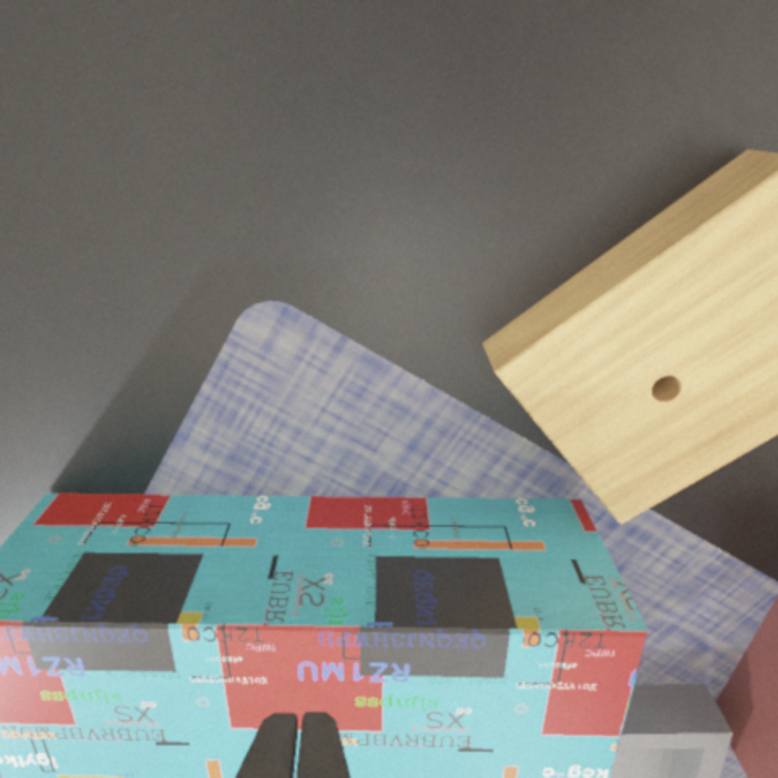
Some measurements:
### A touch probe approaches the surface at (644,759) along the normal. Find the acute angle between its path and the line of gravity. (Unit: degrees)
0

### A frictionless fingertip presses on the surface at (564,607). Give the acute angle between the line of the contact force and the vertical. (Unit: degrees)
90

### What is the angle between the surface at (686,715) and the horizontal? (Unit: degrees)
90

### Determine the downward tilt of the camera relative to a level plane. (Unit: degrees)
65

